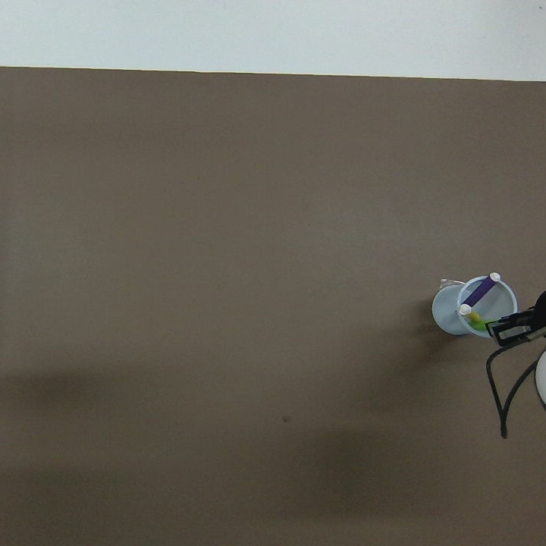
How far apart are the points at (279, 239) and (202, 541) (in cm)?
50.6
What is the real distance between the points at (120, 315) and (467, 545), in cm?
66.6
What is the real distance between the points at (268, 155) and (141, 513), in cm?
63.7
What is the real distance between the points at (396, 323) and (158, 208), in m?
0.450
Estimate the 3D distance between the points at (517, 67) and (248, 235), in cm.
58.1
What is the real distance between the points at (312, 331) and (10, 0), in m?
0.805
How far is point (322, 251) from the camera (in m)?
0.890
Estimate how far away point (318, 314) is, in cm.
87.6
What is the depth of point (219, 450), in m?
0.843
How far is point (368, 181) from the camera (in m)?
0.912
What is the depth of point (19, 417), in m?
0.844
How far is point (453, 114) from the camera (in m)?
0.932
